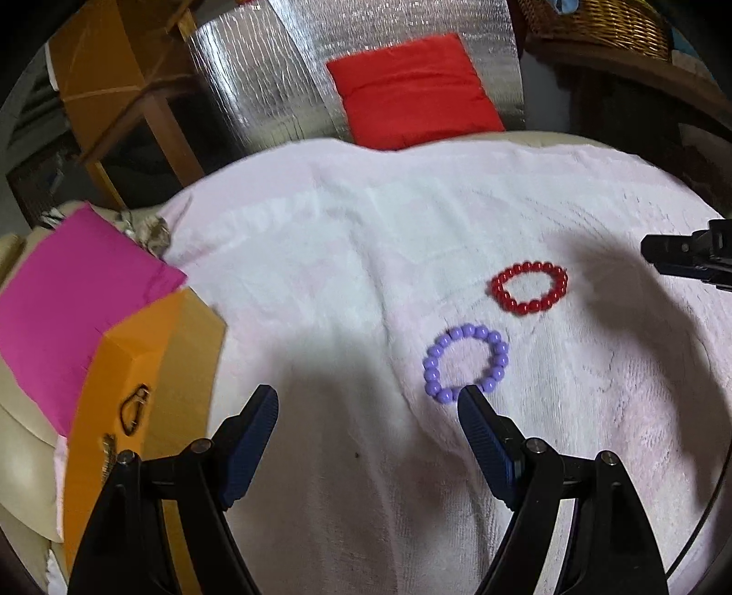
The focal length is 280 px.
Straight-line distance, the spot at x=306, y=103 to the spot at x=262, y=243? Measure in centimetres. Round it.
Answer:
approx 64 centimetres
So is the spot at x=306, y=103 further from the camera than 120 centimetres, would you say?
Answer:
No
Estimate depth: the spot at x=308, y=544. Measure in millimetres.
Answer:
117 millimetres from the camera.
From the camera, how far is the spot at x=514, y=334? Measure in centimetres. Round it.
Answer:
Its depth is about 17 centimetres.
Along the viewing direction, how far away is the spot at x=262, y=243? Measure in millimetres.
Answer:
Close to 395 millimetres.
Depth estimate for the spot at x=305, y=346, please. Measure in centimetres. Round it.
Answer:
That's 22 centimetres.
